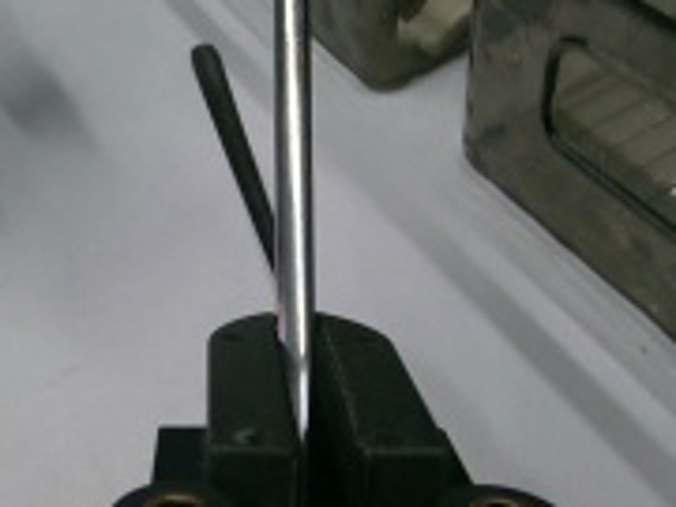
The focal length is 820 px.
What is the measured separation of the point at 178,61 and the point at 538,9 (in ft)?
0.487

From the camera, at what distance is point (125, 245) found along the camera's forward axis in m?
0.245

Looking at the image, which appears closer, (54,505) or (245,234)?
(54,505)

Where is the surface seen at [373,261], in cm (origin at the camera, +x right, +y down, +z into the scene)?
(0.9, 0.2, 23.4)

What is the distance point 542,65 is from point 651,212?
0.137 feet

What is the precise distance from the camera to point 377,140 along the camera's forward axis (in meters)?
0.266

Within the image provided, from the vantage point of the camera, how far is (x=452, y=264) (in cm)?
23.1

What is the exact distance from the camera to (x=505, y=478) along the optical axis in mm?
190

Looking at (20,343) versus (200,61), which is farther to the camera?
(200,61)

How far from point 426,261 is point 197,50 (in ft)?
0.415

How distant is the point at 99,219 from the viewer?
25.3 cm

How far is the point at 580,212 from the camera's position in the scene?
218mm

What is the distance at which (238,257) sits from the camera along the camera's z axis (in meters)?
0.239

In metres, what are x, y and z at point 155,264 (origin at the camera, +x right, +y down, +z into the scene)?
(-0.054, 0.003, 0.239)

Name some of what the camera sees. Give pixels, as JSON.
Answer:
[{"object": "chopstick", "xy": [287, 95]}]

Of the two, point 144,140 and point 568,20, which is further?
point 144,140

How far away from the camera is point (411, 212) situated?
0.804 ft

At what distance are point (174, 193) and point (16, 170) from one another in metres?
0.061
